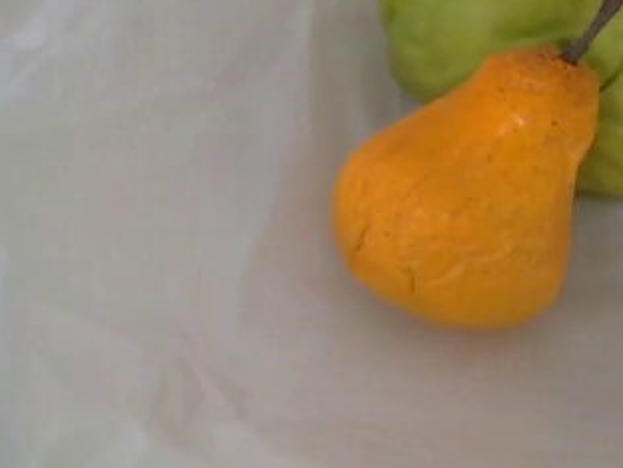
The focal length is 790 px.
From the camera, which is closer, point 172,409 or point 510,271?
point 510,271

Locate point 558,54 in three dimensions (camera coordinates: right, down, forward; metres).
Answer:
(0.068, -0.049, 0.216)

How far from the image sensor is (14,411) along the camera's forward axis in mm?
280

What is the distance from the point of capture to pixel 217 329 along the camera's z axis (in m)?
0.275

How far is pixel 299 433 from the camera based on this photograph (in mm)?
252

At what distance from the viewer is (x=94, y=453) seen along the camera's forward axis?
0.266m

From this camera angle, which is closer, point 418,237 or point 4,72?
point 418,237

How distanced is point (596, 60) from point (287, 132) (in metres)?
0.119

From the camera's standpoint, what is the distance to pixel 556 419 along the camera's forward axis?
235 mm

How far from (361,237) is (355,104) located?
0.092 metres

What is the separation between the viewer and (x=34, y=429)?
275 mm

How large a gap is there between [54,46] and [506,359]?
0.239 m

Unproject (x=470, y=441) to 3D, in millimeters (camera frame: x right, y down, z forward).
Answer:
(49, 64, 238)

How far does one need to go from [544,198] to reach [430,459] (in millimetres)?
90

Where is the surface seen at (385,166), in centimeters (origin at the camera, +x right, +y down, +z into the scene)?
(2.1, -1.9, 21.9)

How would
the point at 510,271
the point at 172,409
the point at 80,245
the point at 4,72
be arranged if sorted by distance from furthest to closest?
the point at 4,72, the point at 80,245, the point at 172,409, the point at 510,271

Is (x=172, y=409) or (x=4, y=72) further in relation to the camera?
(x=4, y=72)

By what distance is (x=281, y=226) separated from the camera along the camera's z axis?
0.286m

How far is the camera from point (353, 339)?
0.261 m

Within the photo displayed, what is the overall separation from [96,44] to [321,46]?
0.104 meters

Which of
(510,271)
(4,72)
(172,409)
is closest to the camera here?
(510,271)

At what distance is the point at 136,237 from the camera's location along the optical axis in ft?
0.981

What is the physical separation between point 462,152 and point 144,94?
16.7 cm
